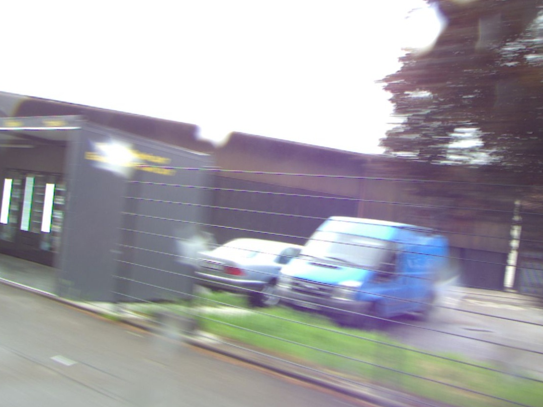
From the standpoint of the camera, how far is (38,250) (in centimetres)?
1353

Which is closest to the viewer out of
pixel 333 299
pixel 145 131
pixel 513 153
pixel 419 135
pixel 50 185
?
pixel 513 153

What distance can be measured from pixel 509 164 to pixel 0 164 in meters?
11.5

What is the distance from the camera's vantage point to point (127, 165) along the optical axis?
323 inches

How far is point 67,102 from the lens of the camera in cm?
2813

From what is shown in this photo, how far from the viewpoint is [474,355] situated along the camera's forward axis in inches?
337

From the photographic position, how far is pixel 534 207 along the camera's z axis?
471 cm

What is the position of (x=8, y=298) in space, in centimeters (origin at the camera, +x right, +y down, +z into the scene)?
(-357, 129, 744)

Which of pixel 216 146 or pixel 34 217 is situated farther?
pixel 216 146

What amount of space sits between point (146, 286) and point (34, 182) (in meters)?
6.36

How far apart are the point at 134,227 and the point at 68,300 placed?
1407 mm

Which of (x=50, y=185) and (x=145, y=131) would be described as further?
(x=145, y=131)

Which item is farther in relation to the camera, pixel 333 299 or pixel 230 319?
pixel 333 299

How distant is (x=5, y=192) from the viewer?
12.4m

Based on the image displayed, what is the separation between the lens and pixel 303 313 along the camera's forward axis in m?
9.12

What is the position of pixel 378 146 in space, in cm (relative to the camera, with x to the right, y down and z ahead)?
(127, -65, 577)

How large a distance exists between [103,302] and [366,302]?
14.8 ft

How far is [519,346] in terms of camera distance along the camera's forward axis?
390 inches

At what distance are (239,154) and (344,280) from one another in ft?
55.6

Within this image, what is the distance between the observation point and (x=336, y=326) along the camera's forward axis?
8818 mm

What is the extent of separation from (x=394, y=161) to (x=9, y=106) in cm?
2340

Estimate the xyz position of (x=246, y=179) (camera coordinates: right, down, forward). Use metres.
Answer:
(-1.15, -1.12, 25.46)

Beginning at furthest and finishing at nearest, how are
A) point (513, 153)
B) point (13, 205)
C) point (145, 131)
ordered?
1. point (145, 131)
2. point (13, 205)
3. point (513, 153)
